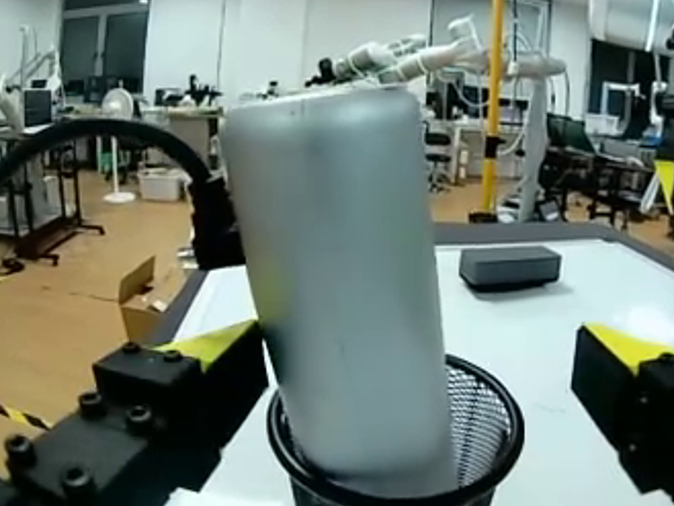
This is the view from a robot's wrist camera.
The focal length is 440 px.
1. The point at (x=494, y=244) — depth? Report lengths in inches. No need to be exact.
That's 24 inches.
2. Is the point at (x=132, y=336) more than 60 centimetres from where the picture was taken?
yes
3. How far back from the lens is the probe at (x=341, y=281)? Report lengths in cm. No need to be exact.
9 centimetres.
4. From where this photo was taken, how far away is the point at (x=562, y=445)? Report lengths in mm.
That's 225 millimetres.
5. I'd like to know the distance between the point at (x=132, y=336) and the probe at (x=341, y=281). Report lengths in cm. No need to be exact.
Roughly 155 centimetres in a straight line.
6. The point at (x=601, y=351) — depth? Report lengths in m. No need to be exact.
Close to 0.08 metres.
